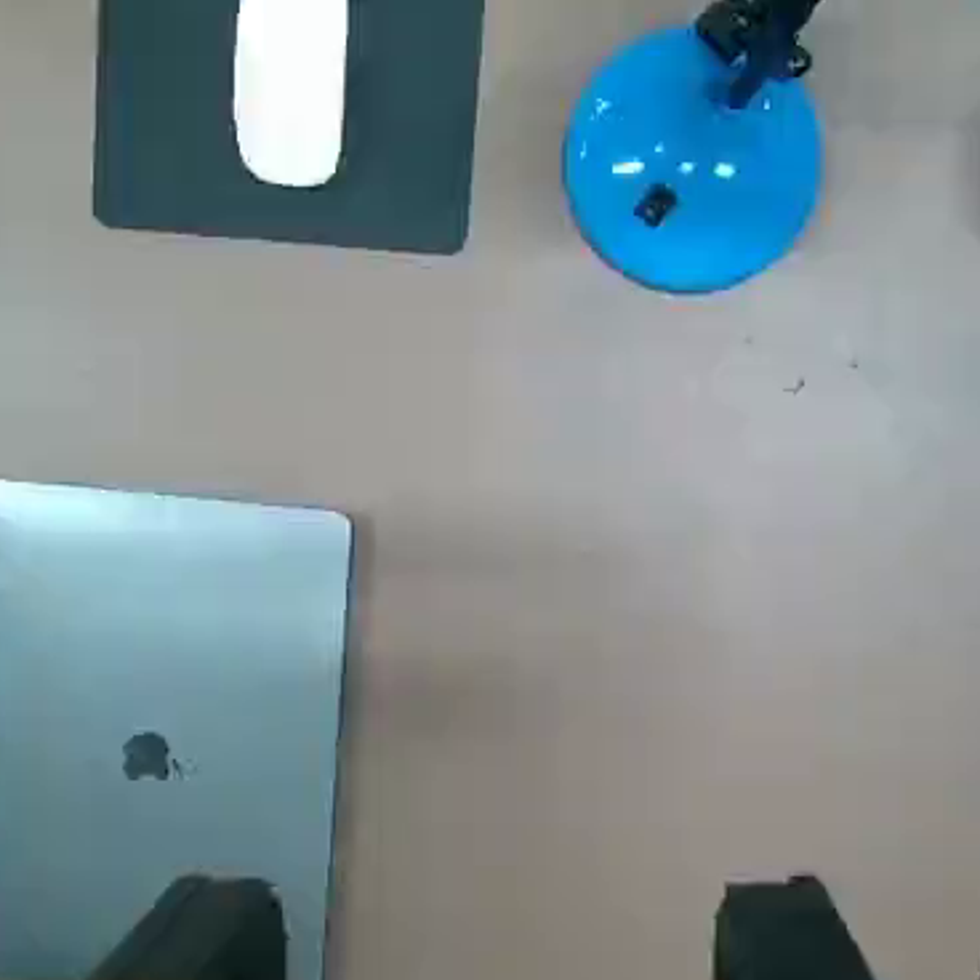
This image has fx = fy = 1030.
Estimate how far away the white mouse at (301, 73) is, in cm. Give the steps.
True span ≈ 5.6 cm
Endpoints: (234, 70), (343, 75)
Apparent span = √((343 − 234)² + (75 − 70)²) = 109 px
Depth = focal length × true span / apparent span = 1030 × 5.6 / 109 = 52.9 cm
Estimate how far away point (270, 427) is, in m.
0.577
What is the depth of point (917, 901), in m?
0.609
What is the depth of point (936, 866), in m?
0.606
